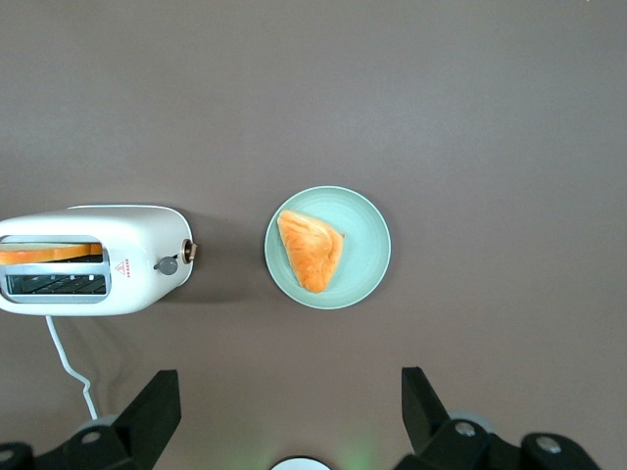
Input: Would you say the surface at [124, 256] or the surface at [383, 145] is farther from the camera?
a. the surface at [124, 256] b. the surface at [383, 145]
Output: b
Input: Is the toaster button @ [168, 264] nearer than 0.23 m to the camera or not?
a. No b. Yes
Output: a
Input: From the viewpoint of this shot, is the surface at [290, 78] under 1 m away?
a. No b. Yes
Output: b
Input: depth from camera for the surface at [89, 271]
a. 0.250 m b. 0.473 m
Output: b
